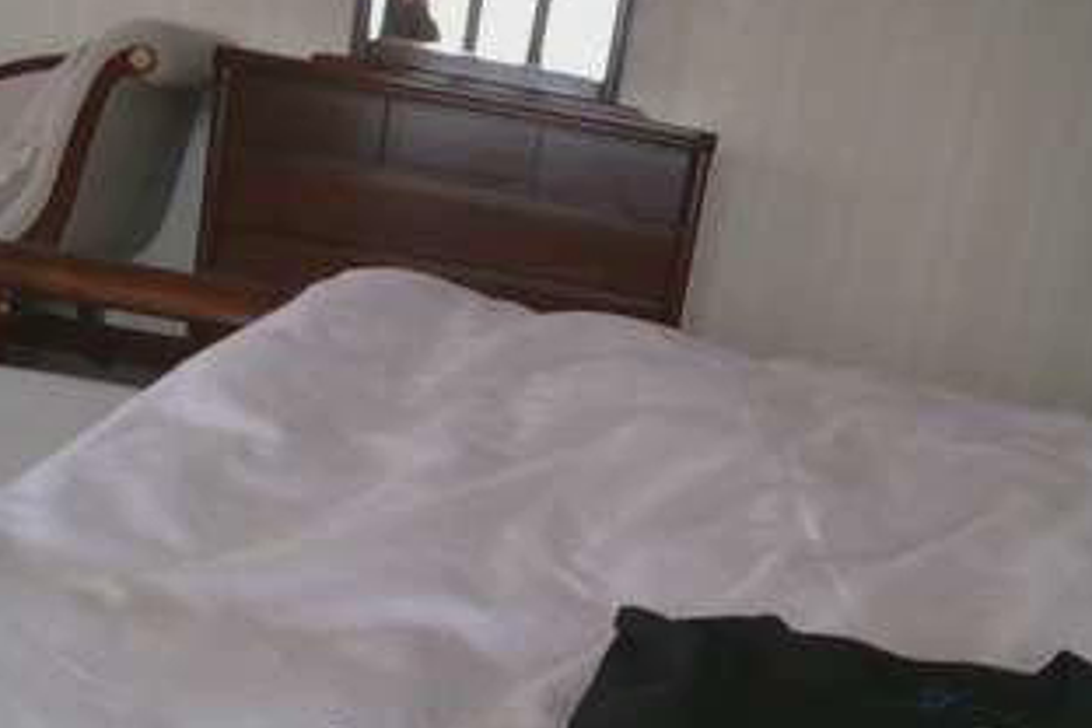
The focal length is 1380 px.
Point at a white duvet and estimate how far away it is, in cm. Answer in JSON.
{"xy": [376, 523], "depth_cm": 79.1}
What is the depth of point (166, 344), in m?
3.631
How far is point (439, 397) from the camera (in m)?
1.180
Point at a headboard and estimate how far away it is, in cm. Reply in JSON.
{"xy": [547, 201], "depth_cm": 318.8}
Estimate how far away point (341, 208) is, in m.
3.175
